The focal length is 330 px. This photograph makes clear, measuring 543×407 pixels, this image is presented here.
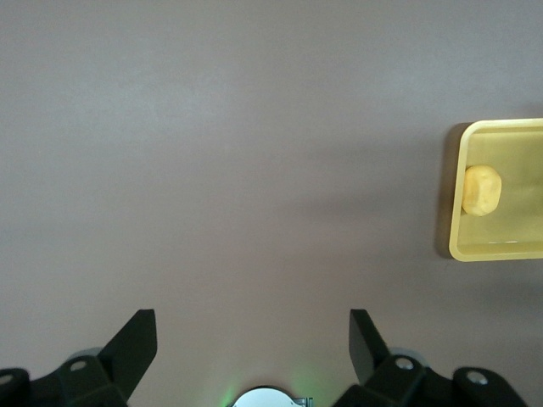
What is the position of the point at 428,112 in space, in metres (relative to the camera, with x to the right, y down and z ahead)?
(0.271, -0.167, 0.576)

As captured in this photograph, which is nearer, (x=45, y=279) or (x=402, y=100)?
(x=402, y=100)

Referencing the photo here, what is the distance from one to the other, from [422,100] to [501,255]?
33.5 centimetres

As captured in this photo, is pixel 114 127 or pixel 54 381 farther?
pixel 114 127

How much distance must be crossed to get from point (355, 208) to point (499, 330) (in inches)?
16.31

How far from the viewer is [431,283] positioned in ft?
2.15

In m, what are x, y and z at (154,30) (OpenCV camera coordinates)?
(-0.198, -0.292, 0.540)

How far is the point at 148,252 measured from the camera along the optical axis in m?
0.64

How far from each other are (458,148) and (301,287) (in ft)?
1.28

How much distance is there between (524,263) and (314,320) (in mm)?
433

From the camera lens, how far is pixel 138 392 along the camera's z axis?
2.348 feet

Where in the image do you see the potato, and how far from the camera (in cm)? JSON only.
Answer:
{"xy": [482, 190], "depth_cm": 57.2}

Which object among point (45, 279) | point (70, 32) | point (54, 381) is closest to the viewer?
point (54, 381)

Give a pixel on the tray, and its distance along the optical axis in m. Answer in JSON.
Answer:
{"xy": [519, 203], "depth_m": 0.618}

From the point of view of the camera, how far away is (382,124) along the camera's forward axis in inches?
22.85

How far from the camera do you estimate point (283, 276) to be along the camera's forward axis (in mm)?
650

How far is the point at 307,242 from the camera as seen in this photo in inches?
24.92

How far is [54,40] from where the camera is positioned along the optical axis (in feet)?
1.78

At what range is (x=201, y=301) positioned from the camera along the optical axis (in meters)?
0.66
